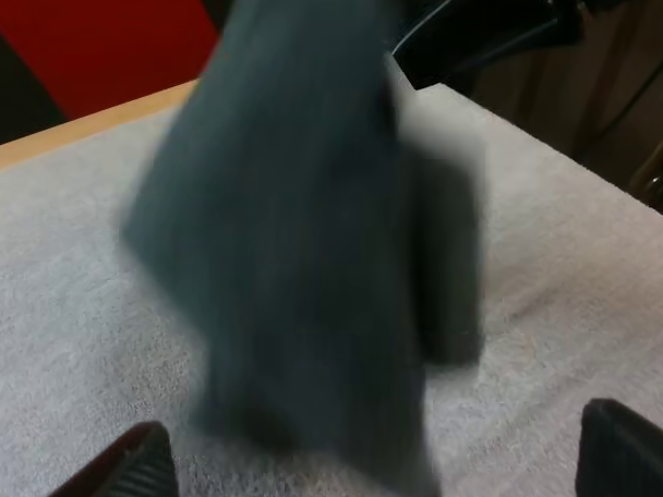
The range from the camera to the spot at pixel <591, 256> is 617 millimetres.
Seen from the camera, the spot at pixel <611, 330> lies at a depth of 557 millimetres.
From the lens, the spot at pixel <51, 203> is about 608 millimetres away.
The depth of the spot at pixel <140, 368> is 496 millimetres.
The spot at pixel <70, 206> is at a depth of 608 millimetres.
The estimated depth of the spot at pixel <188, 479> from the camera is 441 millimetres.
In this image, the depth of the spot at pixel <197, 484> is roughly 440 millimetres.
